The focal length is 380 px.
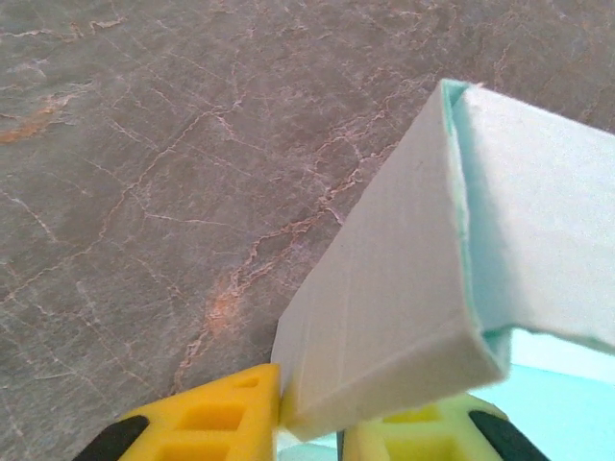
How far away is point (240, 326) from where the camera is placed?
13.0 centimetres

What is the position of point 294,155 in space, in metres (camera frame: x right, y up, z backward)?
(-0.004, 0.034, -0.168)

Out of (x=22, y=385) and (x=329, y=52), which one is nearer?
(x=22, y=385)

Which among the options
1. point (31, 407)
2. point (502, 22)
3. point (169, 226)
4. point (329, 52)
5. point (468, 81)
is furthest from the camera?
point (502, 22)

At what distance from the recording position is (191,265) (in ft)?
0.442

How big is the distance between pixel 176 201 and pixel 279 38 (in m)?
0.110

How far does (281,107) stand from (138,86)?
6.2 cm

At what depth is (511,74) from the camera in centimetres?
24.4

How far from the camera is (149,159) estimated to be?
0.484 feet

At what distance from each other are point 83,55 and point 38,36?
0.019m

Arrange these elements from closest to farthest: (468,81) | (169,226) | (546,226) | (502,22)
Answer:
(546,226) < (169,226) < (468,81) < (502,22)

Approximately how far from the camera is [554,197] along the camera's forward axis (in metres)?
0.050

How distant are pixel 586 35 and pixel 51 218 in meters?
0.384

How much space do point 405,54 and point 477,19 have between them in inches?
3.36

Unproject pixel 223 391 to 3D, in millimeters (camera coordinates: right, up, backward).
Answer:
(-15, -31, -72)

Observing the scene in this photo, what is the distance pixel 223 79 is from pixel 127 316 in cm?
11.4

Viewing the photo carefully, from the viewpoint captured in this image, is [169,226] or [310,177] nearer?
[169,226]

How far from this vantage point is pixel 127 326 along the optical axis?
121 millimetres

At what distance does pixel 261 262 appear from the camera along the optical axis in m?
0.142

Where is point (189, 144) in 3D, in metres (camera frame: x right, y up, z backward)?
(-0.047, 0.036, -0.156)

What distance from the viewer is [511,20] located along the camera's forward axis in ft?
0.900

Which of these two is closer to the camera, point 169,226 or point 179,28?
point 169,226

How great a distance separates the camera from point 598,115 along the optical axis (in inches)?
9.90
